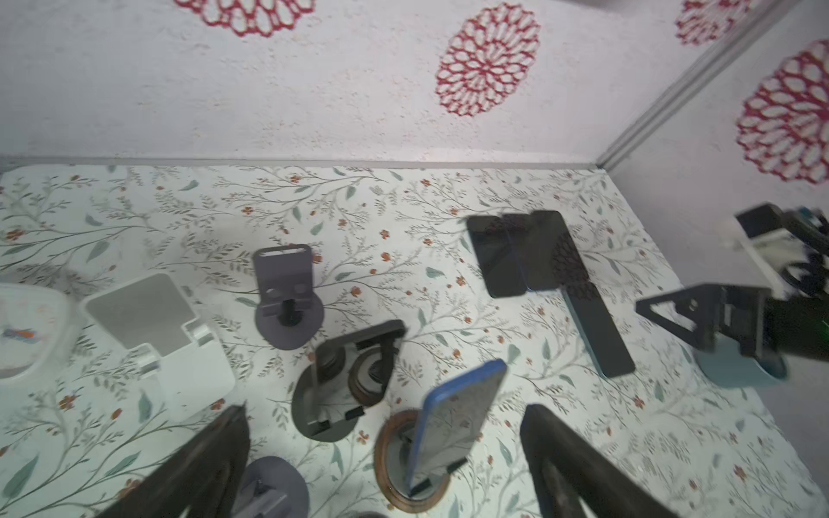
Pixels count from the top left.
Relative to the end effector, the blue phone seen at (459, 402) falls on the right.
The lateral correction needed for the phone stand seen at (289, 310) is to the left.
Measured along the approach axis, the fingertips are short of the blue phone seen at (459, 402) by 0.07 metres.
Depth-wise, along the approach, the phone stand seen at (289, 310) lies in front of the fingers by 0.20 metres.
